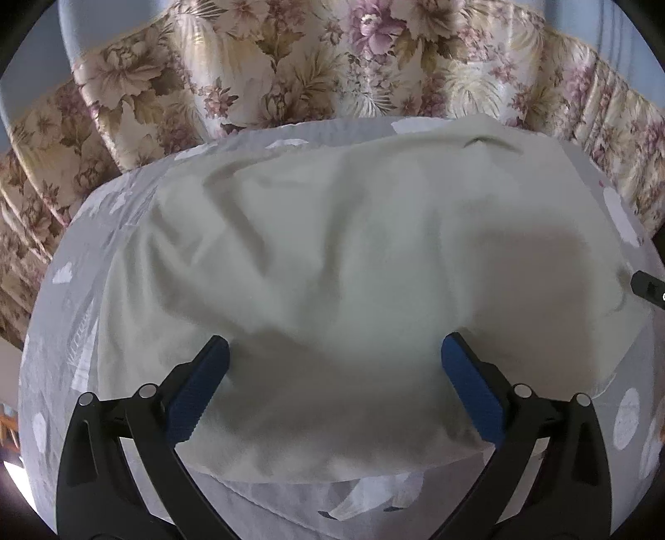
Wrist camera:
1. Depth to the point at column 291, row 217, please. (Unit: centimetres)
Looks like 14.3 centimetres.
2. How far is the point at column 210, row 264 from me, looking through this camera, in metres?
Maybe 0.134 metres.
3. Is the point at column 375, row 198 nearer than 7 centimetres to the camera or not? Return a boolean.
false
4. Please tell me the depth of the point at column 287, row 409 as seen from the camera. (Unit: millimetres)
I'd estimate 99 millimetres.
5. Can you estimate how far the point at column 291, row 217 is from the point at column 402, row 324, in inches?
Just about 3.3 inches.
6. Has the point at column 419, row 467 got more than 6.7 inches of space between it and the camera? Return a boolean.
false
